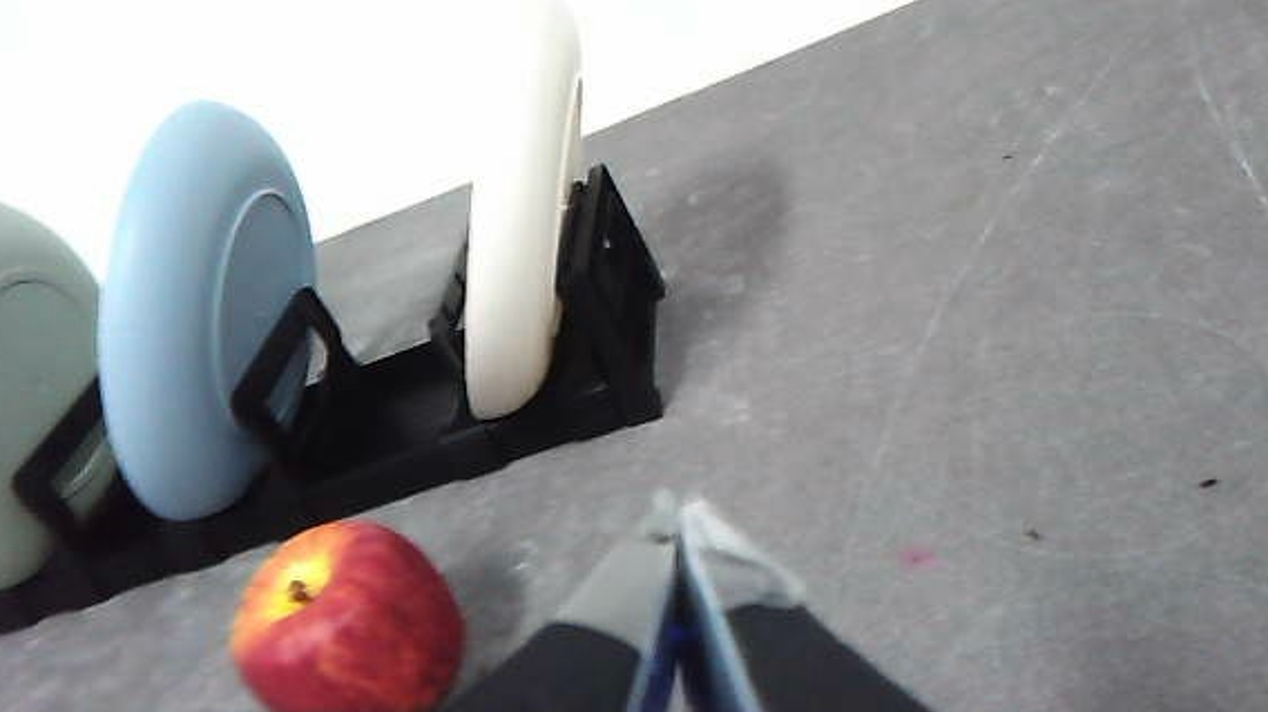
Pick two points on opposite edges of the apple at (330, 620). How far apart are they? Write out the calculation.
True size ≈ 7.4 cm
Edge pixels: (235, 620), (463, 620)
Size in pixels = 463 - 235 = 228 px
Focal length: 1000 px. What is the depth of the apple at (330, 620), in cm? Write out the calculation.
Distance from the camera = focal length * true size / size in pixels = 1000 * 7.4 / 228 = 32.5 cm
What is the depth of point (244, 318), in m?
0.465
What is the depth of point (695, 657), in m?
0.109
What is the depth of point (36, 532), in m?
0.495
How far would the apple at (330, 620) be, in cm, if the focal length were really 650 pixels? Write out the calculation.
Distance from the camera = focal length * true size / size in pixels = 650 * 7.4 / 228 = 21.1 cm
